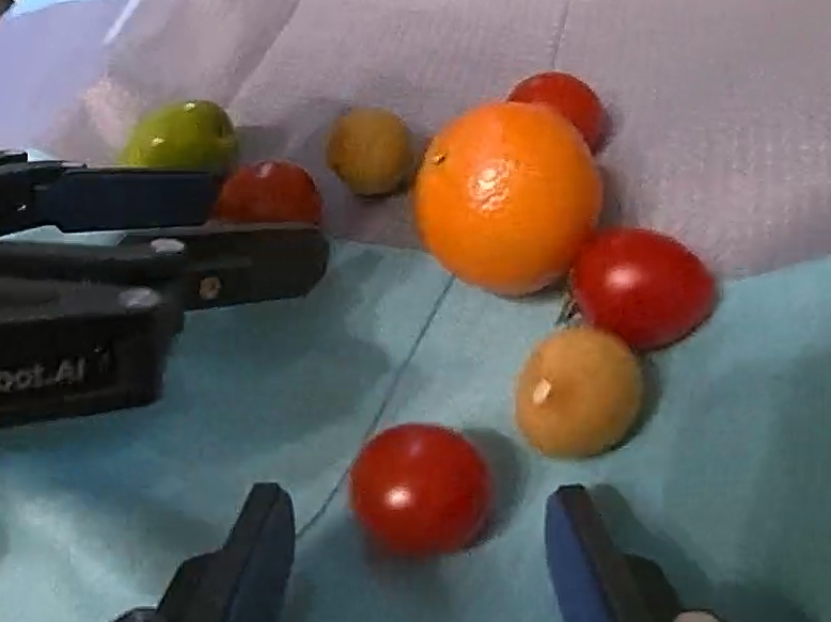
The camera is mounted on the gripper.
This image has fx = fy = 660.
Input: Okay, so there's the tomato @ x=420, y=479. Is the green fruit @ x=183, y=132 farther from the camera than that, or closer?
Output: Farther.
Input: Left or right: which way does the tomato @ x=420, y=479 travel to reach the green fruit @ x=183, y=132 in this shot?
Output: Left.
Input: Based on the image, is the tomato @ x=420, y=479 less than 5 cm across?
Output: Yes.
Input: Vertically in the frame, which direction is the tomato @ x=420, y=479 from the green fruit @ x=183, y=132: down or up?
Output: Down.
